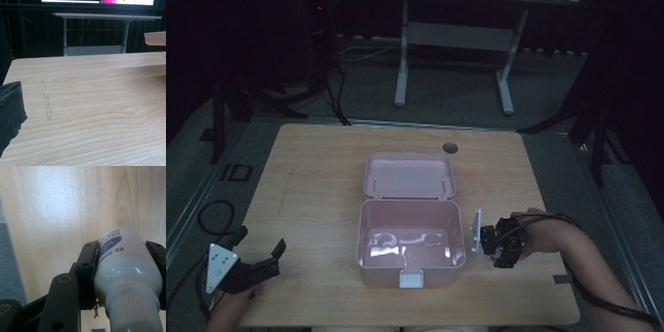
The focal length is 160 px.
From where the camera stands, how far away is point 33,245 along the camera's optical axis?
18.8cm

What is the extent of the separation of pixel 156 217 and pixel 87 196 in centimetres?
7.6

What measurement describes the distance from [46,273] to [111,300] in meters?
0.151

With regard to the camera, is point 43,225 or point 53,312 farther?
point 43,225

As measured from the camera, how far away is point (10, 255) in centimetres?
93.3

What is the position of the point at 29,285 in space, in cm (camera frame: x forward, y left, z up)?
(21.3, 6.8, -4.7)

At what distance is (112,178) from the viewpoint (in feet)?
0.479

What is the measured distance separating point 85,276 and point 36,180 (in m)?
0.123

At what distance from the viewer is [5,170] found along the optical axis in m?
0.158

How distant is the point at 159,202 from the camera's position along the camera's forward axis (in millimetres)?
147

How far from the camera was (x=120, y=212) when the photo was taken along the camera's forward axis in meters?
0.158

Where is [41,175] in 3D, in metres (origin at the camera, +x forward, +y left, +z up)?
(0.155, 0.039, 0.070)

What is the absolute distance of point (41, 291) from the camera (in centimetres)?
21.4

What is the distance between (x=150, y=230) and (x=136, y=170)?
6.3cm

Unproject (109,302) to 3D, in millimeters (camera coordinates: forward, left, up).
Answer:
(62, -11, -22)

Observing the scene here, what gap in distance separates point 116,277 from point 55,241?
124 mm

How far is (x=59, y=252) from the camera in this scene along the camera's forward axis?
0.613 feet

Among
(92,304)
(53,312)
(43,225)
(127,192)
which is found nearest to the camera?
(53,312)

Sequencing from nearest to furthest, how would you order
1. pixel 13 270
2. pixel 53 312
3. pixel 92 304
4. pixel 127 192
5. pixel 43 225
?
pixel 53 312, pixel 92 304, pixel 127 192, pixel 43 225, pixel 13 270

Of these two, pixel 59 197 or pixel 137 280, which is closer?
pixel 137 280

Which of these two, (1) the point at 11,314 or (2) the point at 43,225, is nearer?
(1) the point at 11,314

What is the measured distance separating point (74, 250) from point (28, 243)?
5.3 centimetres

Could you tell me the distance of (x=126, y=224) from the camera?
0.162m
